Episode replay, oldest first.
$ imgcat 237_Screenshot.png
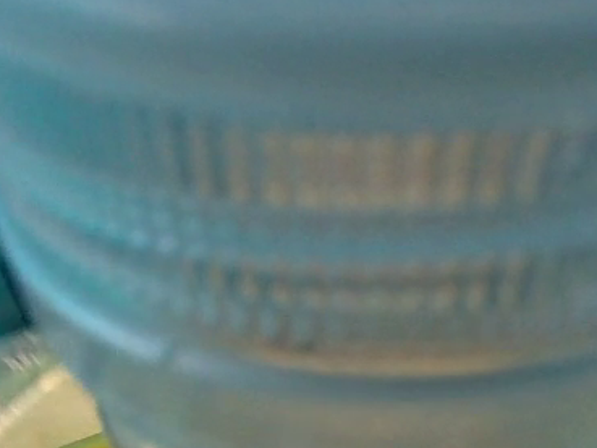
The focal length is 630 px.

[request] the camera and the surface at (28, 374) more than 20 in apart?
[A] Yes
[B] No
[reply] B
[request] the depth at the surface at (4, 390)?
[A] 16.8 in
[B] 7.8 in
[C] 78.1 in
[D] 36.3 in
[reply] B
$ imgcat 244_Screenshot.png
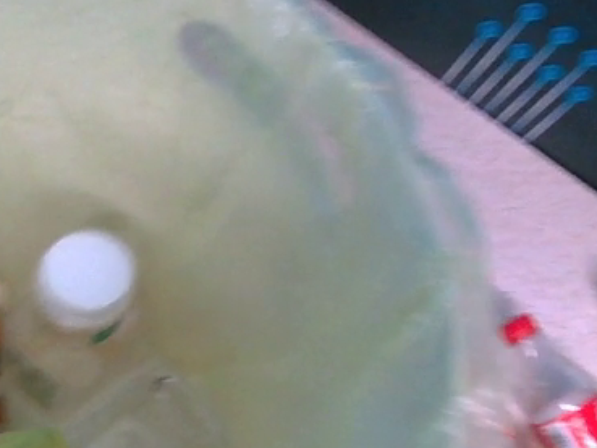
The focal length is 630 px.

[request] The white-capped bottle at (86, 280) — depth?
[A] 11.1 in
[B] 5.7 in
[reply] A
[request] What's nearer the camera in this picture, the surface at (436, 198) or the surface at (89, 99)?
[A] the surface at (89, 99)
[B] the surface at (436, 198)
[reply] B
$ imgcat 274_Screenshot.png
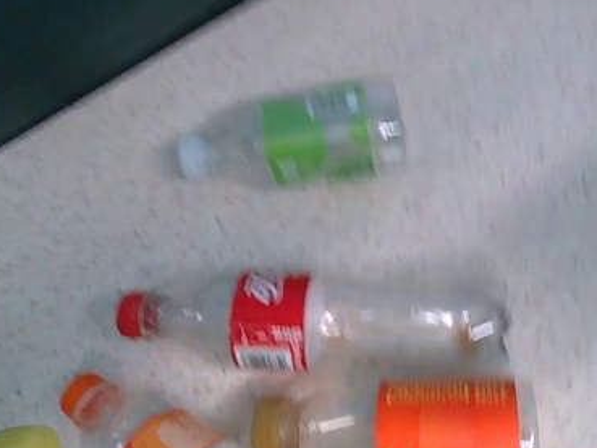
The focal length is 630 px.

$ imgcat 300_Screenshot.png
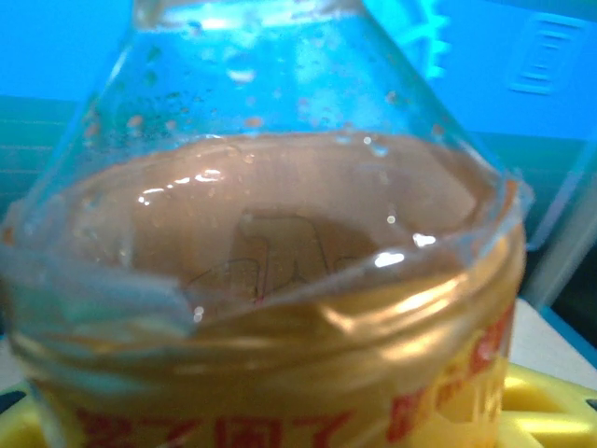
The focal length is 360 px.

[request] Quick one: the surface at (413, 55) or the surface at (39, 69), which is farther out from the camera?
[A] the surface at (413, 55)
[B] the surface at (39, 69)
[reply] A
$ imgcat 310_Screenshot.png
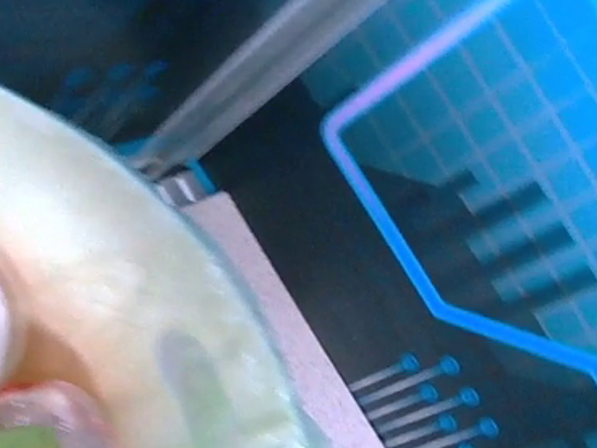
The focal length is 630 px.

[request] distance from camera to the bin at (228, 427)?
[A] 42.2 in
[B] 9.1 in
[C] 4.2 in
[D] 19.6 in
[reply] B
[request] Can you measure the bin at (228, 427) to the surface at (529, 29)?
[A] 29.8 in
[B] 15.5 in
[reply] B
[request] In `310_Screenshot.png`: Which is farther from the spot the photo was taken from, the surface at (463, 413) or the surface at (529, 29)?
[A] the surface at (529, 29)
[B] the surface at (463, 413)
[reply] B
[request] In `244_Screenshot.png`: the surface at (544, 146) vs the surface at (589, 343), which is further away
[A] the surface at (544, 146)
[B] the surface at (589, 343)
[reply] A
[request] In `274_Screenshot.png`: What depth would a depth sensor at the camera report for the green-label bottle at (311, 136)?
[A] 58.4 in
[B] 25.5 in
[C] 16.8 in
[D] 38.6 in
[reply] C
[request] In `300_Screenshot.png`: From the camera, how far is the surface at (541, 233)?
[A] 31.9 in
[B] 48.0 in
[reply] A
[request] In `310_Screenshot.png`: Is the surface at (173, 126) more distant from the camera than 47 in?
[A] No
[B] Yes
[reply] A
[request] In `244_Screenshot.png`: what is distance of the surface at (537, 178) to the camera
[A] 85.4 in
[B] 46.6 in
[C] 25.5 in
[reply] C
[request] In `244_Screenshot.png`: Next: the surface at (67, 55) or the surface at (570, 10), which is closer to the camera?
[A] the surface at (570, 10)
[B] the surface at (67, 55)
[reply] B
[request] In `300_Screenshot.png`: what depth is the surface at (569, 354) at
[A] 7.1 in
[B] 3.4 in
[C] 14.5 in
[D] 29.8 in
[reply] D
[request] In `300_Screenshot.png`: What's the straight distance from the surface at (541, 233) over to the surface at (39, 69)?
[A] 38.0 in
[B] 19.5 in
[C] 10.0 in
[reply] A
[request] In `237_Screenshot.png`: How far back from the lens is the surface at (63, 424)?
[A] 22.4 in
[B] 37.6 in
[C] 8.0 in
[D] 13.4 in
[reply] C
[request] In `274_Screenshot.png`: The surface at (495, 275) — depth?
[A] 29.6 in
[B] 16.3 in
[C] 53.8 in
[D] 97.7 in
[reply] B
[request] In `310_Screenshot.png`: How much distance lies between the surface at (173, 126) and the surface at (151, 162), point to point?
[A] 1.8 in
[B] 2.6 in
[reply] A
